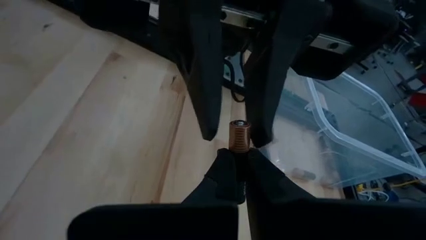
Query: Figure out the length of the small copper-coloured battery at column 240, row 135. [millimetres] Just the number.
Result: 15
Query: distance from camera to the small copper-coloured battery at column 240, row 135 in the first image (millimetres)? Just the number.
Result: 99
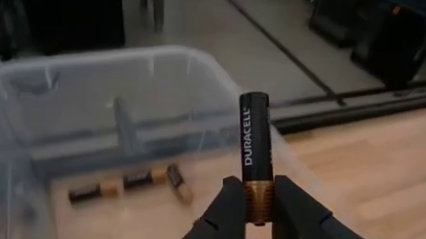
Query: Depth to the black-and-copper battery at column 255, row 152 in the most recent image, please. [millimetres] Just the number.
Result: 100
